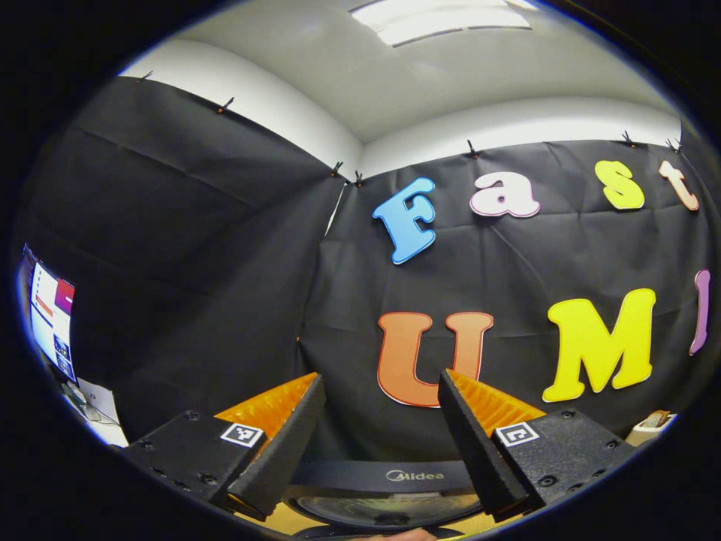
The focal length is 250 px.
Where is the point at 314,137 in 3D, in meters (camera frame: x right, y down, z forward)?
(-0.301, -0.895, 1.202)

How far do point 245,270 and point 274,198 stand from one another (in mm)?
313

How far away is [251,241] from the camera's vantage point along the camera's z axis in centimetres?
71.5

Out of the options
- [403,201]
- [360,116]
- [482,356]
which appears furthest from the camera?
[360,116]

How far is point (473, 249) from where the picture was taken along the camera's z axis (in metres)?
0.608

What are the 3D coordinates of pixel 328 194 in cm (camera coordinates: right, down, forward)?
(-14.3, -37.0, 97.0)

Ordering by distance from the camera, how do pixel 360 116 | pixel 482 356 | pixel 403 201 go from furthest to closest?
pixel 360 116
pixel 403 201
pixel 482 356

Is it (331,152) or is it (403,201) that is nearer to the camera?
(403,201)

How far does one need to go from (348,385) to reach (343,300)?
286mm

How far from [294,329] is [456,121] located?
4.659ft

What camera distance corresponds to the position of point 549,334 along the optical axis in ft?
1.272

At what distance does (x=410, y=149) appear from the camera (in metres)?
1.140

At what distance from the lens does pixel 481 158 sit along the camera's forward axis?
2.347ft

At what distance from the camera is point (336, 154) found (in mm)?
1280

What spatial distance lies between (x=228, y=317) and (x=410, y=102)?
1.639 m

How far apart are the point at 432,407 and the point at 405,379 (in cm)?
10.6

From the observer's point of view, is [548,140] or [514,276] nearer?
[514,276]

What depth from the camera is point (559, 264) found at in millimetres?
430

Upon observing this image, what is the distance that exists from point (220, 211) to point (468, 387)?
0.794 metres

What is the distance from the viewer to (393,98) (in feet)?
3.784

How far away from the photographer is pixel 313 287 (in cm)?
78.3

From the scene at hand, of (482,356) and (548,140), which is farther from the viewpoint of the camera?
(548,140)

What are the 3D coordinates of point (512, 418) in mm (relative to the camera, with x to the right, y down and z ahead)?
(63, 74, 67)
